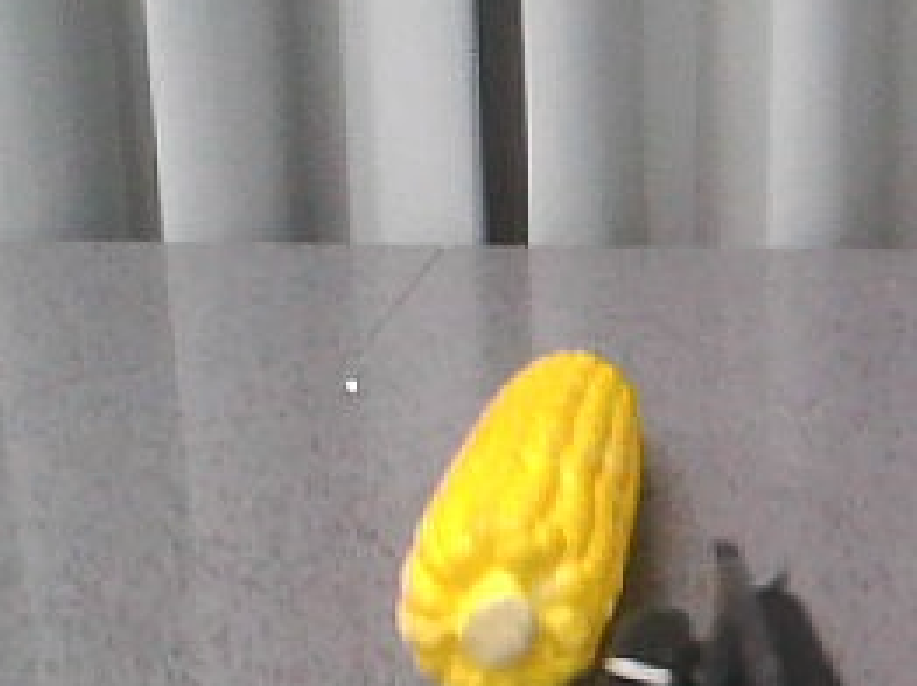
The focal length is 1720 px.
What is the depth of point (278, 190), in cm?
82.5
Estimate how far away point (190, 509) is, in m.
0.49
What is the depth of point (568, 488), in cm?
38.7
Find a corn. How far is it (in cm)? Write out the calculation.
Location: (526, 530)
Edge pixels: (435, 496), (624, 560)
Size in pixels = sqrt((624 - 435)**2 + (560 - 496)**2) = 200 px
Actual size ~ 4.5 cm
Distance = focal length * actual size / size in pixels = 1720 * 4.5 / 200 = 38.7 cm
